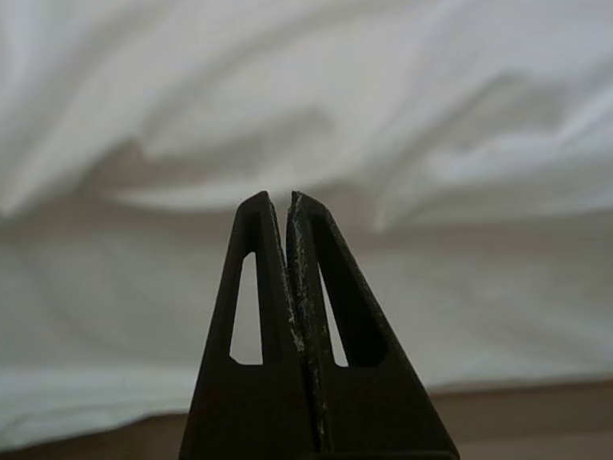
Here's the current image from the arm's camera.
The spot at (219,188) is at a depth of 28 centimetres.
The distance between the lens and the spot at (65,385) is 43 centimetres.
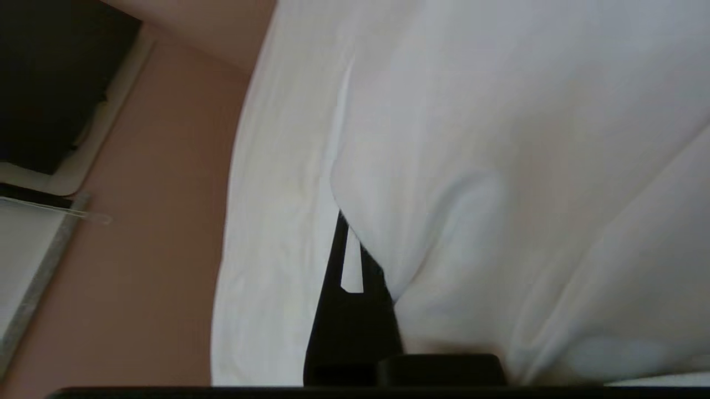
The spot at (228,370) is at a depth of 71 centimetres.
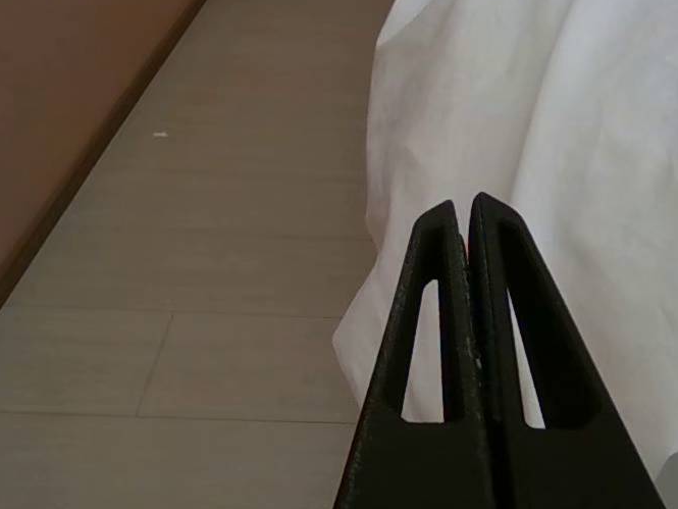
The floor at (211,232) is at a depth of 130 centimetres.
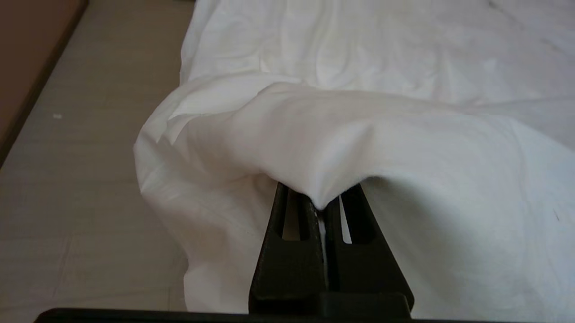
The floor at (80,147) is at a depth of 117 centimetres.
